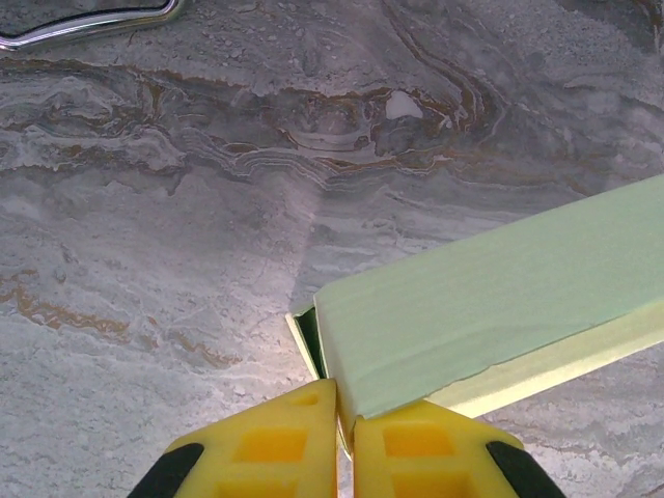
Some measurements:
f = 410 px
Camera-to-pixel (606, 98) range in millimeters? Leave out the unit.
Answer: 256
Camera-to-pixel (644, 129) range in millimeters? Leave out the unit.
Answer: 256
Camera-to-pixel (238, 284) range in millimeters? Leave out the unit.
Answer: 201
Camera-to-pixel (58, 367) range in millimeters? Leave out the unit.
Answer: 182
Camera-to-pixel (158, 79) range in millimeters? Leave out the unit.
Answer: 214
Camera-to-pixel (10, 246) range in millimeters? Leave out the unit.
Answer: 188
